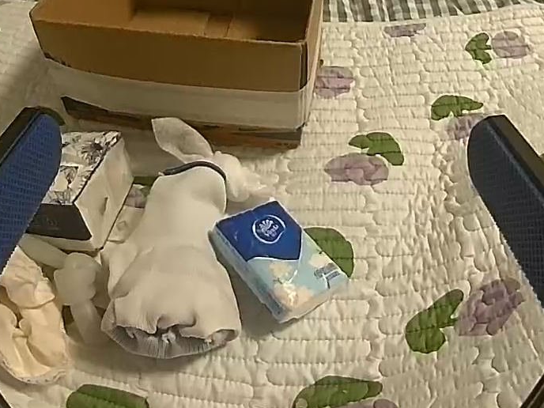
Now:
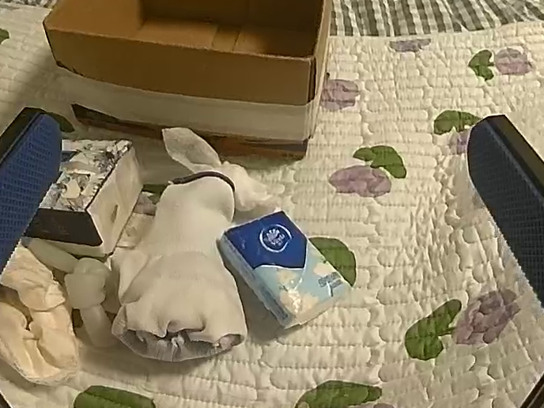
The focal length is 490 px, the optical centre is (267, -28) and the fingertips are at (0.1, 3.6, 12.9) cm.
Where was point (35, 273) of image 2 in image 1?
[25, 269]
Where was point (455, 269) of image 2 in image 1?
[456, 258]
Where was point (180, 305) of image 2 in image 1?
[170, 299]
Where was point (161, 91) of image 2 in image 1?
[151, 81]
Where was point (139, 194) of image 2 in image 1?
[130, 187]
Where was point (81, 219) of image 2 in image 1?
[70, 213]
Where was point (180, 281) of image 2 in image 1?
[171, 275]
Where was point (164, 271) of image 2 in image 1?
[153, 265]
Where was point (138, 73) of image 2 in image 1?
[128, 63]
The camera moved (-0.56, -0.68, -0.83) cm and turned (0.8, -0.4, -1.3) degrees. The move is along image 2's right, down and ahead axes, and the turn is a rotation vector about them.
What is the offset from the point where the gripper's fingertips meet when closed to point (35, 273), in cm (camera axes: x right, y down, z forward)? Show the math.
Match in image 1: (25, 269)
Lens distortion: too large to triangulate
Depth by eye ≈ 22.9 cm
Right of the camera ≈ -13.9 cm
Down from the camera ≈ 18.1 cm
Offset = (right, down, depth) − fingertips = (-13.9, 18.1, 22.9) − (0.1, 3.6, 12.9) = (-14.0, 14.5, 10.0) cm
Between the fingers? no
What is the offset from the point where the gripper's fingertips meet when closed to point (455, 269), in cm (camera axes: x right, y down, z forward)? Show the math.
Match in image 1: (456, 258)
Lens distortion: too large to triangulate
Depth by eye ≈ 25.6 cm
Right of the camera ≈ 12.1 cm
Down from the camera ≈ 19.1 cm
Offset = (right, down, depth) − fingertips = (12.1, 19.1, 25.6) − (0.1, 3.6, 12.9) = (12.0, 15.5, 12.7) cm
Between the fingers? no
